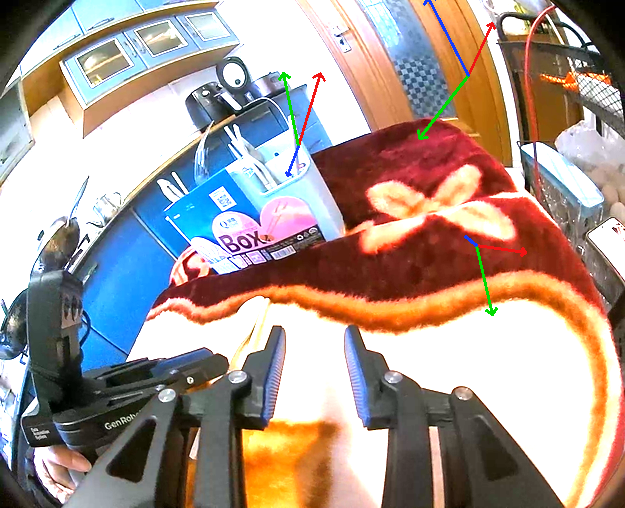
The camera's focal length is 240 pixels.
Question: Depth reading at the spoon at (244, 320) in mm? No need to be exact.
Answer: ~217 mm

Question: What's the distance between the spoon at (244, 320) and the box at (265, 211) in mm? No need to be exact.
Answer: ~106 mm

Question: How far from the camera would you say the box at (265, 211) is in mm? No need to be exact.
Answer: ~222 mm

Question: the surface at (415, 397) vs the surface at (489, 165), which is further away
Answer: the surface at (489, 165)

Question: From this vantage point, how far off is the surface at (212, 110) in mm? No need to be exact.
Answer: ~950 mm

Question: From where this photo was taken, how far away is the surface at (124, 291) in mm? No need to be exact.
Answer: ~596 mm

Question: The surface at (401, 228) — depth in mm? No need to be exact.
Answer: ~204 mm

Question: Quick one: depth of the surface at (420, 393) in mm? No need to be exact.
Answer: ~68 mm

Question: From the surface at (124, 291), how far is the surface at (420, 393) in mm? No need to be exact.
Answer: ~833 mm

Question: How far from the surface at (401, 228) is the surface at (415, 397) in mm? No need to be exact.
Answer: ~166 mm

